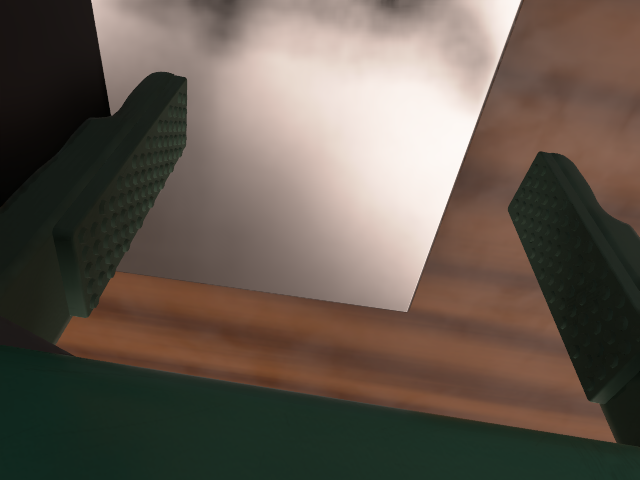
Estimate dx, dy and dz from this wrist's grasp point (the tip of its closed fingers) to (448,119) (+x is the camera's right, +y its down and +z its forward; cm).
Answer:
(3.6, -1.7, 3.5)

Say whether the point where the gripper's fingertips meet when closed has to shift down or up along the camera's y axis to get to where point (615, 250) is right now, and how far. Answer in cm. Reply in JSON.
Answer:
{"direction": "down", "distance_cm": 3.0}

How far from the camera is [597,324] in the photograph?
101mm

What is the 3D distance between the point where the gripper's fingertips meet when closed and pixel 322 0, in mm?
53

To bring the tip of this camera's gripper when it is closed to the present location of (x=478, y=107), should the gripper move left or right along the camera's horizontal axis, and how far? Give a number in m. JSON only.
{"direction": "right", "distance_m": 0.046}

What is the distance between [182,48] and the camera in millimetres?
169

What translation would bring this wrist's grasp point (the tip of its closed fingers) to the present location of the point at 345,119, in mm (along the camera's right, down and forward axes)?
(-2, -18, 39)

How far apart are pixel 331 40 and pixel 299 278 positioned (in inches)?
4.57

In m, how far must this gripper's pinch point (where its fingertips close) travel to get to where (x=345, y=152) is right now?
0.048

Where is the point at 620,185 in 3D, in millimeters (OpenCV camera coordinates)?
(140, -25, 222)

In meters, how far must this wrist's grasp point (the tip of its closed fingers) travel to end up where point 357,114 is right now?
0.042

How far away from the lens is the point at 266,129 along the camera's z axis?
7.36 inches

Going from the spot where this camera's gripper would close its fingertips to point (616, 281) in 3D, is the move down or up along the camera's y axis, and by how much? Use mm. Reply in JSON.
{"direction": "down", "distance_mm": 36}

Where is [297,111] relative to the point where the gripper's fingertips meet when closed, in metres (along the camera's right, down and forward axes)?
(-0.020, -0.021, 0.038)

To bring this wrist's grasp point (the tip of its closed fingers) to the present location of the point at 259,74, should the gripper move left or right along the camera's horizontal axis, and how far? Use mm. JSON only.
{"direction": "left", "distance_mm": 34}

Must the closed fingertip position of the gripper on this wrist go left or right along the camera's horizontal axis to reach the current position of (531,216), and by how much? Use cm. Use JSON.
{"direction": "right", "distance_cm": 4.9}

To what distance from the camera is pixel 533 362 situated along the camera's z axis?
0.311 meters

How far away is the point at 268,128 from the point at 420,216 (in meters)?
0.075

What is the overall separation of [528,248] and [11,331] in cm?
12.4

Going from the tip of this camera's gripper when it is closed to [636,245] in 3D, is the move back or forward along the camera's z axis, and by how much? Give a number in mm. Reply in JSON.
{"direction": "back", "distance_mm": 35}
